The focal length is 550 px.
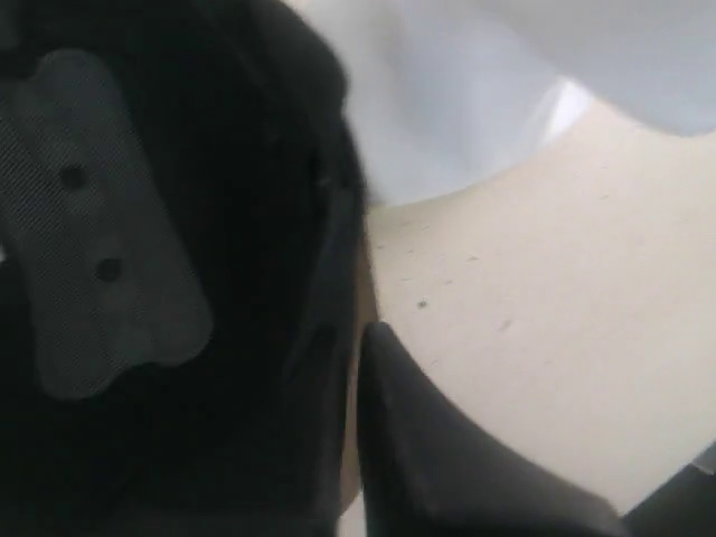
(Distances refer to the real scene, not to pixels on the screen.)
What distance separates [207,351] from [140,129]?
121mm

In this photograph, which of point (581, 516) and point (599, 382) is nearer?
point (581, 516)

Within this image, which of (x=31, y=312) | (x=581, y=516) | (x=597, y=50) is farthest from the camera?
(x=31, y=312)

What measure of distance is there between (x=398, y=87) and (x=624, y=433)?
234 millimetres

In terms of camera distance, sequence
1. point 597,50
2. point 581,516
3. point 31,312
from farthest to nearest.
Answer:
1. point 31,312
2. point 597,50
3. point 581,516

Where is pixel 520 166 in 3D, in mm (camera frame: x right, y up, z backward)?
(106, 50, -354)

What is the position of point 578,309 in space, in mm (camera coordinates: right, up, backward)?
(135, -40, -336)

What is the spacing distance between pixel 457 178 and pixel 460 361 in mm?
106

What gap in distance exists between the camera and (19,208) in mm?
278

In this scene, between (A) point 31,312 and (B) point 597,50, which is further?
(A) point 31,312

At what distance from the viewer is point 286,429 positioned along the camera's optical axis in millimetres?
74

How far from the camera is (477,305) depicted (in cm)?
32.7

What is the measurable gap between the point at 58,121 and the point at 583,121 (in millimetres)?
317

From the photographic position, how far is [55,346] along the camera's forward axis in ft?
0.864

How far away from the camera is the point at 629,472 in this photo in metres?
0.315

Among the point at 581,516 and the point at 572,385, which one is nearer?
the point at 581,516

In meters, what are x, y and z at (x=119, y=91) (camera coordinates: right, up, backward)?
(-0.124, 0.080, -0.291)

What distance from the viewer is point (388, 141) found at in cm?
29.4

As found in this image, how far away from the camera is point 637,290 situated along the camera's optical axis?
0.345 meters

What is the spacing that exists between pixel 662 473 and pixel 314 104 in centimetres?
28.9

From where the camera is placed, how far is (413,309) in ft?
1.055

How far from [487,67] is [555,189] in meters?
0.144

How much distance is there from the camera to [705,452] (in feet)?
1.064
